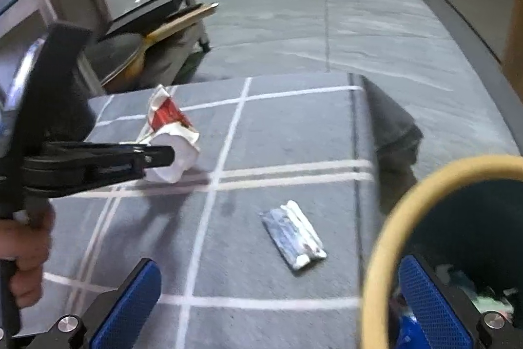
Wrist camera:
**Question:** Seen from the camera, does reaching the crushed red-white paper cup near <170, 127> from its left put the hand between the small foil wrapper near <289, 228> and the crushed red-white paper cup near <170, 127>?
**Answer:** No.

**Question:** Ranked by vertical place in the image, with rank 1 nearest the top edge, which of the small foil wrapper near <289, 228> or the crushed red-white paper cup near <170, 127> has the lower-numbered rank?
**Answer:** The crushed red-white paper cup.

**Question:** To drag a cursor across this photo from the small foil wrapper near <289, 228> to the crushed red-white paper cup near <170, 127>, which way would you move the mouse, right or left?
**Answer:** Left.

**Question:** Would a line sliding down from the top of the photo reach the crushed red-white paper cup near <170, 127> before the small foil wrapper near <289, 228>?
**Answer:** Yes.

